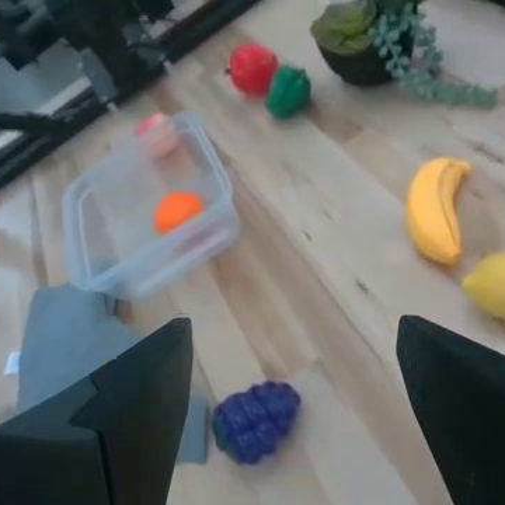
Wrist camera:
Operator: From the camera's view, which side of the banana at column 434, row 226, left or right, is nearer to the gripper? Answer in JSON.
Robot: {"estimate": "left"}
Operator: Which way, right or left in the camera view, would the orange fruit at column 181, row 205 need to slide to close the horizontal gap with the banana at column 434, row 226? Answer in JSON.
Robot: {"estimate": "right"}
